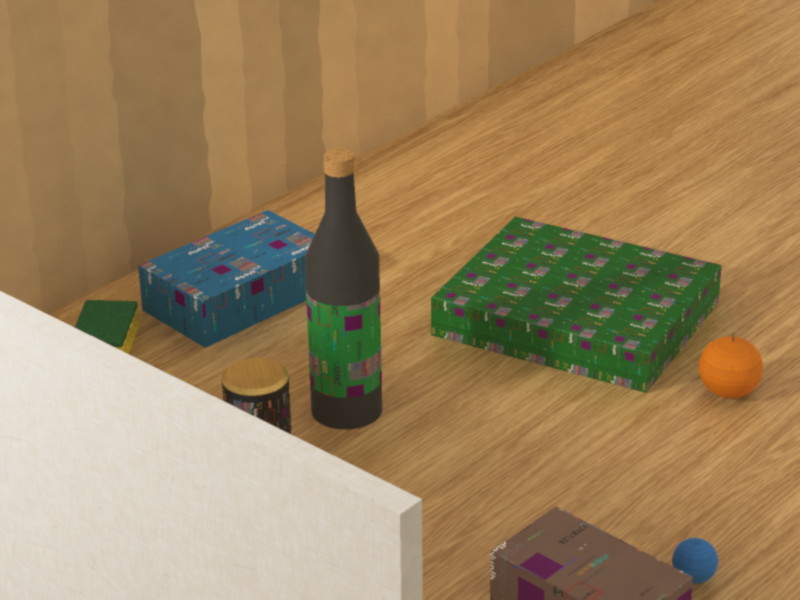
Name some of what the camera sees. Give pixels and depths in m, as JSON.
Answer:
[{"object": "ball", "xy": [696, 559], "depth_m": 1.853}, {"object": "bottle", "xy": [343, 307], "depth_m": 2.034}]

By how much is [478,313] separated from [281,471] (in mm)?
992

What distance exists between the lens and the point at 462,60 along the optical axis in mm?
2779

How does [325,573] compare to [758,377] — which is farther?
[758,377]

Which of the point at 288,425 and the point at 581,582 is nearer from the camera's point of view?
the point at 581,582

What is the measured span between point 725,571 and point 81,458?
739mm

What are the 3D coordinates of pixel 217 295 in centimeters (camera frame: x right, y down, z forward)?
(-20.3, -0.5, 223.5)

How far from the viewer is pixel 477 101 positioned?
9.227 ft

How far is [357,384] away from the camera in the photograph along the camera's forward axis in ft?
6.834

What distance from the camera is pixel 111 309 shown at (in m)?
2.265

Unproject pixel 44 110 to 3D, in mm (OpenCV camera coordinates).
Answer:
(-391, -208, 2213)

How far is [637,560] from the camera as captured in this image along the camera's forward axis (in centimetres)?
181.3

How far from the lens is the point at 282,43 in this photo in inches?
97.62

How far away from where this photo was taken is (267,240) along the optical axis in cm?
234.1

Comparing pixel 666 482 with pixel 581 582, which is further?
pixel 666 482

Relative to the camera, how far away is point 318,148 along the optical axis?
2.600m

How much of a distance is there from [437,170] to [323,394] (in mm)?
610

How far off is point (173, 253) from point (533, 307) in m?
0.424
